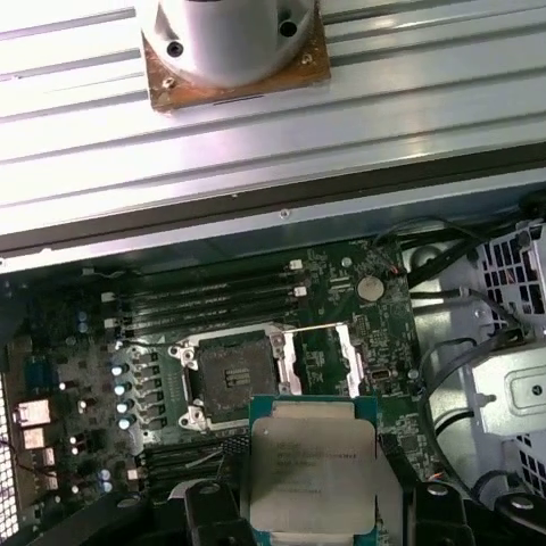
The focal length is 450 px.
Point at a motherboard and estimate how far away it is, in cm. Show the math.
Location: (143, 366)
Endpoints: (23, 392), (417, 355)
Apparent span = sqrt((417 - 23)**2 + (392 - 355)**2) = 396 px
True span ~ 30.5 cm
Distance from the camera = focal length * true span / apparent span = 450 * 30.5 / 396 = 34.7 cm
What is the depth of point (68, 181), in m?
0.393
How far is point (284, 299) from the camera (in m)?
0.355
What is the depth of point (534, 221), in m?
0.293
